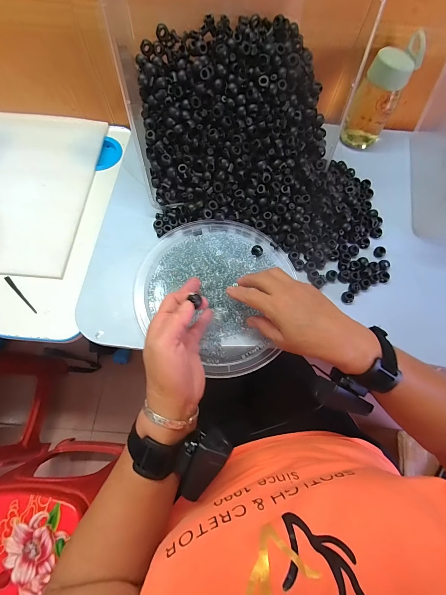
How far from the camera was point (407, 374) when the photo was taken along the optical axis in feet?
1.047

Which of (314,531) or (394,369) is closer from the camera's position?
(314,531)

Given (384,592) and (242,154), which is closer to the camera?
(384,592)

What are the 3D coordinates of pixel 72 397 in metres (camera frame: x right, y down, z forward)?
(-0.564, 0.373, 1.026)

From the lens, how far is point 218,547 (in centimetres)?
20.2

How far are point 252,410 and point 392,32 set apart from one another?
0.672 meters

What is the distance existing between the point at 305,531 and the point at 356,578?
0.037m

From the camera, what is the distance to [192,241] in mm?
426

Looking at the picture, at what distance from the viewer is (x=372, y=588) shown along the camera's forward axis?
0.549 feet

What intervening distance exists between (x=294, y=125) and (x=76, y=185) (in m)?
0.418

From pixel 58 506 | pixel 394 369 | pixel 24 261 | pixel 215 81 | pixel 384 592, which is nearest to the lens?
pixel 384 592

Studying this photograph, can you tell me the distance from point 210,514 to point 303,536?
0.253 feet

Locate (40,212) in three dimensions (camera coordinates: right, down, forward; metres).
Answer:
(-0.335, -0.156, 0.504)

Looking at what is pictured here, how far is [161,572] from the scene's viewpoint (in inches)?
7.86

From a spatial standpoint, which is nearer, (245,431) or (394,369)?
(394,369)

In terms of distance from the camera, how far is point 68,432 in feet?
3.199

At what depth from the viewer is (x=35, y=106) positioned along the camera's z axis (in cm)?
58.9

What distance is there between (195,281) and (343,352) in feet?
0.631

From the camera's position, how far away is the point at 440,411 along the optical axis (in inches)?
11.98

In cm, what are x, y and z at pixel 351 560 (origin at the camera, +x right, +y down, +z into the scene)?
(8.4, 17.3, 18.0)

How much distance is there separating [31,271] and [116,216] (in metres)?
0.181

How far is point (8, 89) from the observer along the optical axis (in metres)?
0.572

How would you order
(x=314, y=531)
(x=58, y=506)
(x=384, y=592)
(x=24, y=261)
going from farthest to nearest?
(x=58, y=506)
(x=24, y=261)
(x=314, y=531)
(x=384, y=592)
